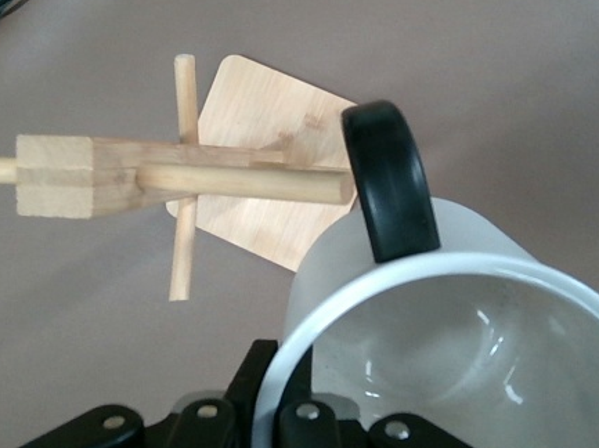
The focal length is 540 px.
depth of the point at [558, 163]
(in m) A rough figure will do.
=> Roughly 0.46 meters from the viewpoint.
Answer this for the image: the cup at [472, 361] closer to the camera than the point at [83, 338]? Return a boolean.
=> true
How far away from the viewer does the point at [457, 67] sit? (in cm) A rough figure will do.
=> Its depth is about 46 centimeters.
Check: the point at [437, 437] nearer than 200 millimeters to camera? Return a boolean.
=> true
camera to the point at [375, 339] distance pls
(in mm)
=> Somewhere near 208 millimeters.
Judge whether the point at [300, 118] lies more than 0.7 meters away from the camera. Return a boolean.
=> false
